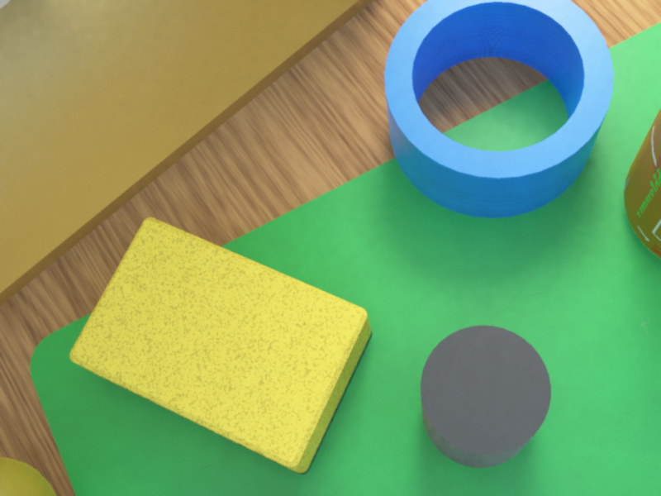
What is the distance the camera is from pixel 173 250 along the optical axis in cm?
39.3

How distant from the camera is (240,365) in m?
0.372

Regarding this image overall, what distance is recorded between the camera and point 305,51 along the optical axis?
0.461 m

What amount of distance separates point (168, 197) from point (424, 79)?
141 mm

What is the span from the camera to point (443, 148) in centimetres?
38.4

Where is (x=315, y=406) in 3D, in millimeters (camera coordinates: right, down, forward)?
(-6, 65, 363)

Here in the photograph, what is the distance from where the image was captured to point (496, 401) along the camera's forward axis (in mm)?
337

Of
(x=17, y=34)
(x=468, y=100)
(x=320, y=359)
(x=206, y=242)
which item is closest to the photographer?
(x=320, y=359)

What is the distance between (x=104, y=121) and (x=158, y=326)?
0.128m

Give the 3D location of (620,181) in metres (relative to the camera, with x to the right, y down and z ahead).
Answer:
(0.139, -0.032, 0.420)

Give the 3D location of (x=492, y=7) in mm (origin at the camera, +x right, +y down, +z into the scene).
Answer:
(76, -112, 409)

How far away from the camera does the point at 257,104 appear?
458 mm

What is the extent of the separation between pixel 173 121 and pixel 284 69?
6.4cm

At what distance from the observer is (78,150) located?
0.449m

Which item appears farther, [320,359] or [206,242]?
[206,242]

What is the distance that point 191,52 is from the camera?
0.461 m

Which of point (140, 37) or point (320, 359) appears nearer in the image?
point (320, 359)

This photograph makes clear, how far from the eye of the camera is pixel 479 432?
33.4 cm

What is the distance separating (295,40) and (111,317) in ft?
0.568

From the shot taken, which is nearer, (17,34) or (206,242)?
(206,242)

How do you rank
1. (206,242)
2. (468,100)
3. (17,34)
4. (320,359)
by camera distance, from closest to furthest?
1. (320,359)
2. (206,242)
3. (468,100)
4. (17,34)

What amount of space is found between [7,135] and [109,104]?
0.055m

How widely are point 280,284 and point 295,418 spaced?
5.8 cm
